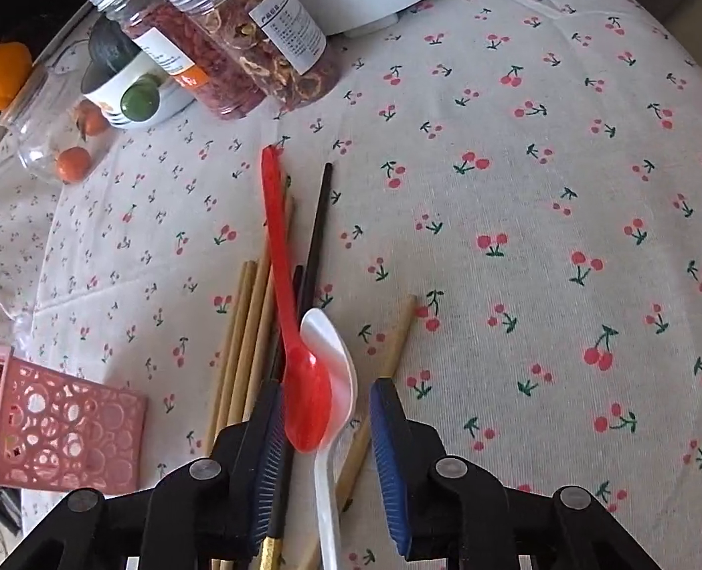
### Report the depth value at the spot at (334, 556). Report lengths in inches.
6

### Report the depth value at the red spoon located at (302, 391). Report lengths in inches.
7

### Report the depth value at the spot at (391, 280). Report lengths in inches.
7

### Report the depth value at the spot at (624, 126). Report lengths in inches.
6

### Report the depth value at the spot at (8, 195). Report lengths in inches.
18

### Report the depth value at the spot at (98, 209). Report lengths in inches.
13

